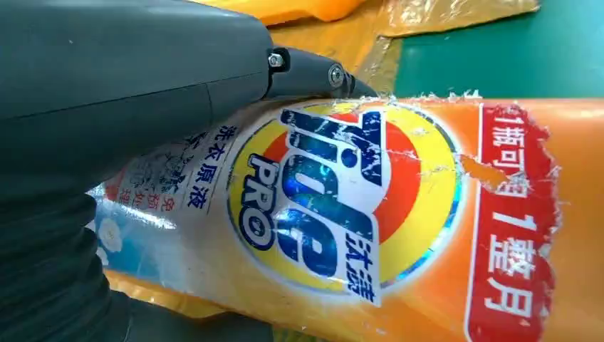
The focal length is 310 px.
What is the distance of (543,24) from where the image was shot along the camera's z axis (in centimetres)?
23.3

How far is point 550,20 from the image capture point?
0.233 meters

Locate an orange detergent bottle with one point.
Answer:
[399,228]
